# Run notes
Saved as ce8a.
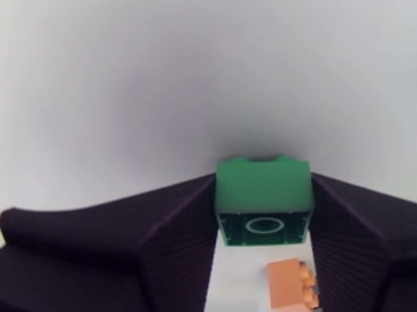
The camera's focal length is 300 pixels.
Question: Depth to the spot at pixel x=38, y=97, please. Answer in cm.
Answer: 10.5 centimeters

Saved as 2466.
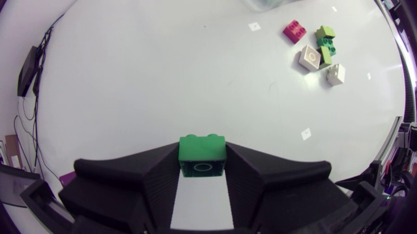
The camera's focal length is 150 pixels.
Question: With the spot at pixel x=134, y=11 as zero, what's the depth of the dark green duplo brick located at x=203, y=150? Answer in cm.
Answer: -14.7 centimeters

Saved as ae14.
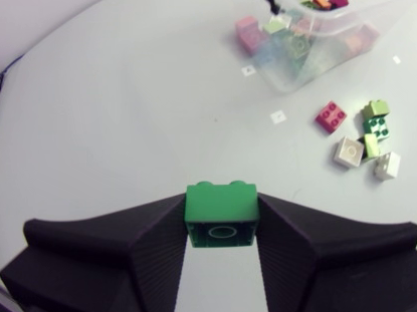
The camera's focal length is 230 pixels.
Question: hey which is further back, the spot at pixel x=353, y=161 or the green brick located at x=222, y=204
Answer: The spot at pixel x=353, y=161

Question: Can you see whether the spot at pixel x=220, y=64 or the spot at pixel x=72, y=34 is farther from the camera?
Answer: The spot at pixel x=72, y=34

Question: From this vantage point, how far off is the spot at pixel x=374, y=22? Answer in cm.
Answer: 18.3 centimeters

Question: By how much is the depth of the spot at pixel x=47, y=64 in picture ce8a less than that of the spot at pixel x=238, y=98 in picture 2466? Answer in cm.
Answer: 11.4 centimeters

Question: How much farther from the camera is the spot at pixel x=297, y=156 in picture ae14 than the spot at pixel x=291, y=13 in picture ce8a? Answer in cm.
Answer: 20.6 centimeters

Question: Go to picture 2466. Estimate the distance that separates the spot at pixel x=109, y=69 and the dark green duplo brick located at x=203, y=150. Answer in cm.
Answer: 24.8 centimeters

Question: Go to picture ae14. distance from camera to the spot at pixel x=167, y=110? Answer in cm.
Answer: 32.0 centimeters

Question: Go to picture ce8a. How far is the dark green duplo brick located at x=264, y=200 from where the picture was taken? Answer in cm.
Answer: 9.3 centimeters

